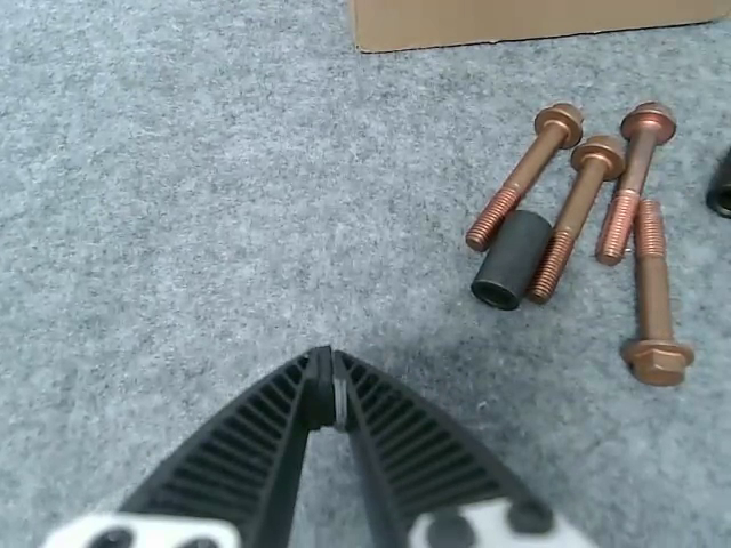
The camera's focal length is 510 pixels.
As seen in the photo, which lies farther from the camera: point (19, 274) or point (652, 40)? Reply in plain English.
Answer:
Point (652, 40) is further.
Find the distance between point (199, 482) and the camera. Reply in plain English.
Answer:
Somewhere near 84 mm.
Give the depth of point (345, 375) relative to the camera. Reply in plain English.
Answer:
116 mm.
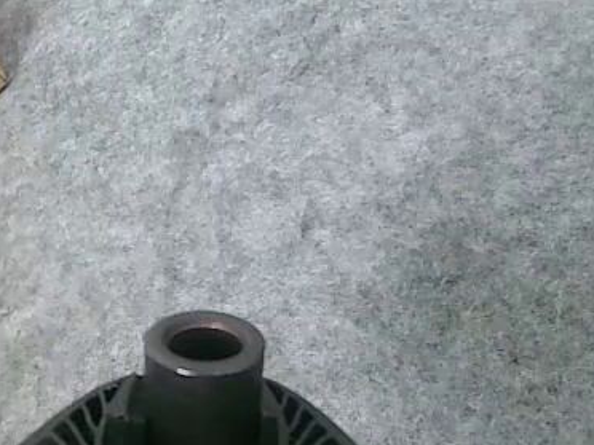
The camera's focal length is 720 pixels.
As seen in the photo, which lies farther from the camera: point (546, 321) or point (142, 238)? Reply in plain English.
Answer:
Point (142, 238) is further.
Find the distance between point (221, 249) and the camera. Reply in plain English.
Answer:
Somewhere near 263 mm.
Give the depth of point (396, 160) relative to the camera. Reply in plain English.
Answer:
257 mm.
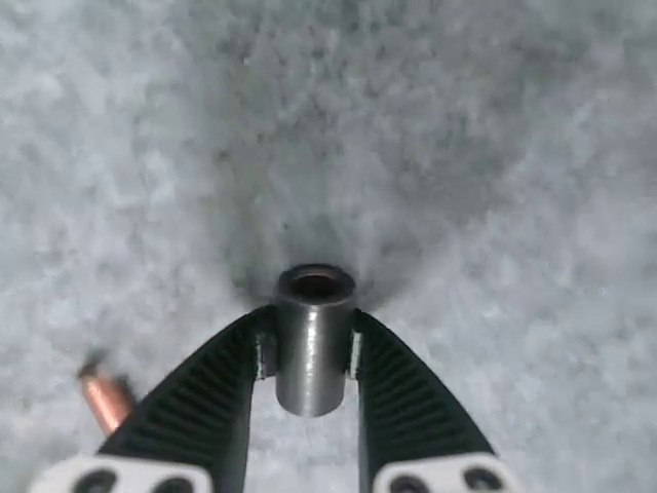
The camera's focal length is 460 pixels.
As seen in the photo, which lies farther from the camera: point (171, 390) or point (71, 327)? Reply in plain English.
Answer:
Point (71, 327) is further.
Find the distance between point (589, 415) and the camera. Reply in plain English.
Answer:
Somewhere near 152 mm.
Give the depth of point (295, 233) relative to the camera. Reply in plain English.
Answer:
114 mm.
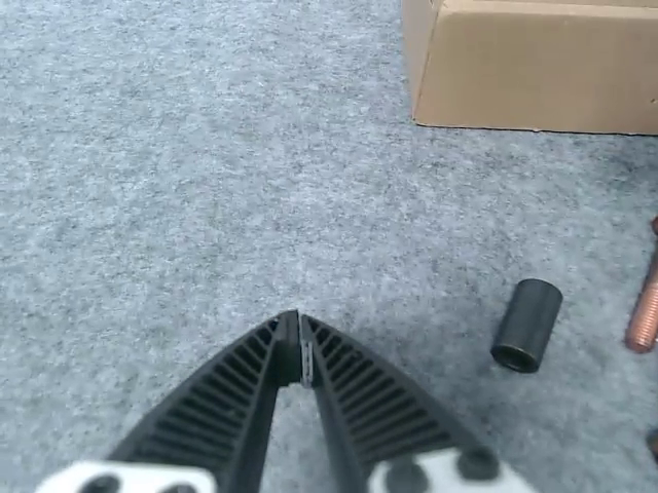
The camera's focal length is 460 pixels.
As seen in the photo, which lies farther from the camera: point (597, 50) or point (382, 40)? Reply in plain English.
Answer:
Point (382, 40) is further.
Find the distance between point (249, 103) and the camera. Reply in plain English.
Answer:
Somewhere near 265 mm.
Give the depth of point (242, 435) relative to the camera. Reply in plain English.
Answer:
84 mm.
